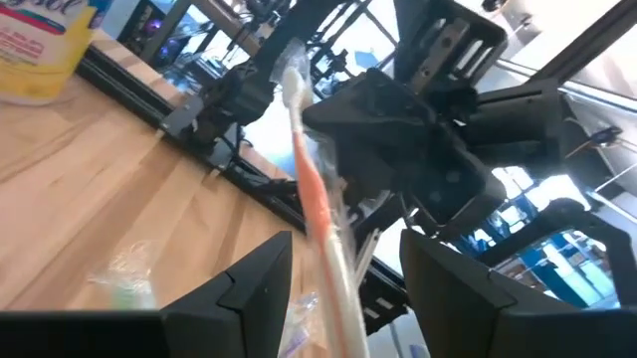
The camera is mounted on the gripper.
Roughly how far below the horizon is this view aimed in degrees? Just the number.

19

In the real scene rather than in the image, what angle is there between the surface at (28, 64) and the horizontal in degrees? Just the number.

89

